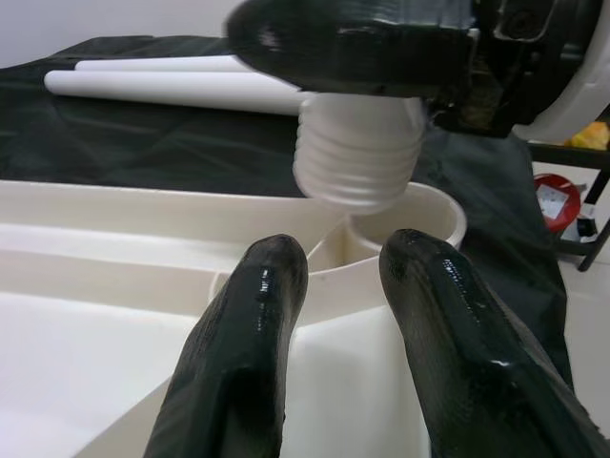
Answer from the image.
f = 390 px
The spot at pixel (x=482, y=189) appears at a camera distance of 243 millimetres.
The range from the camera to the spot at pixel (x=33, y=299) is 188 millimetres.
Along the optical axis, the spot at pixel (x=14, y=190) is offset behind the spot at pixel (x=182, y=276) by 51 millimetres.
